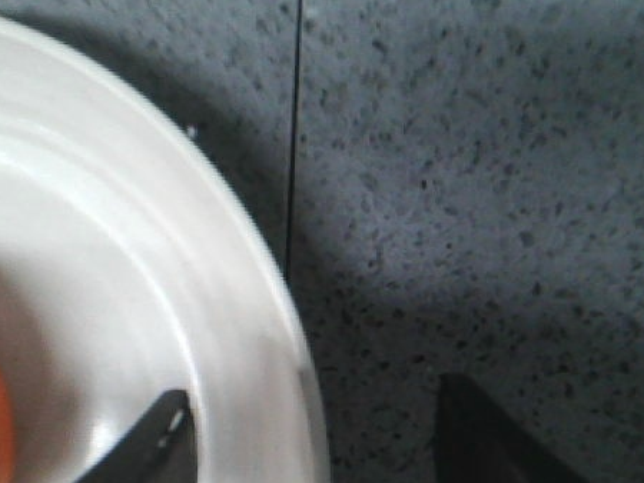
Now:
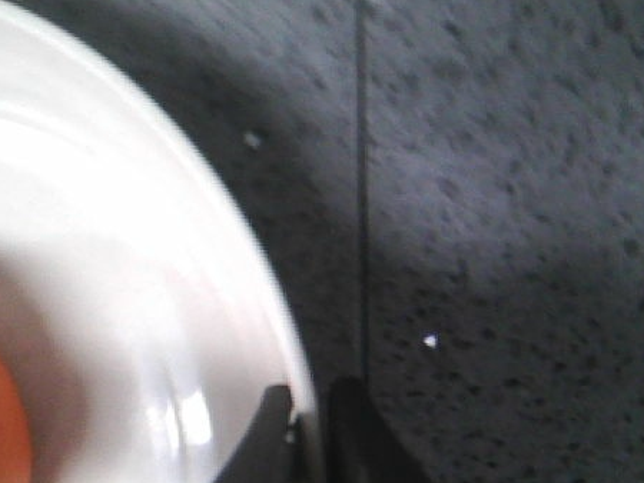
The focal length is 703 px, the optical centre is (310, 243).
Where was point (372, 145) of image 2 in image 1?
[302, 140]
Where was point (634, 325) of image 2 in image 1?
[528, 308]
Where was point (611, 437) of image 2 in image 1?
[507, 411]
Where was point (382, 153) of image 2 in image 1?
[311, 148]
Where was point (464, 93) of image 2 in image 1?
[386, 99]
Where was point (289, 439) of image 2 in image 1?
on the gripper
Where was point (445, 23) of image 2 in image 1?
[373, 40]
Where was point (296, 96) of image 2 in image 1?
[238, 95]
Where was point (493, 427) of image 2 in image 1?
[401, 401]
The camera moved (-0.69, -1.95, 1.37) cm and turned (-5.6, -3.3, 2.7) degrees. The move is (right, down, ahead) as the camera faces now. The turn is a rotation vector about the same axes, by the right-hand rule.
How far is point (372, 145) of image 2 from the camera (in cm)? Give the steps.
In image 1: (302, 140)
Lens distortion: small
With the camera's turn undone = (302, 140) rotated by (5.6, 3.3, -2.7) degrees = (336, 68)
Disparity in y = 68 - 145 = -77 px
Pixels from centre = 68 - 243 = -175 px
Depth = (focal length × move down - pixels from centre × move ahead) / disparity = (703 × (-1.95) - (-175) × 1.37) / (-77) = (-1370.85 - (-239.75)) / (-77) = -1131.1 / (-77) = 14.7 cm
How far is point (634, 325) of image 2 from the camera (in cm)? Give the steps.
In image 1: (528, 308)
Lens distortion: small
With the camera's turn undone = (528, 308) rotated by (5.6, 3.3, -2.7) degrees = (574, 228)
Disparity in y = 228 - 325 = -97 px
Pixels from centre = 228 - 243 = -15 px
Depth = (focal length × move down - pixels from centre × move ahead) / disparity = (703 × (-1.95) - (-15) × 1.37) / (-97) = (-1370.85 - (-20.55)) / (-97) = -1350.3 / (-97) = 13.9 cm
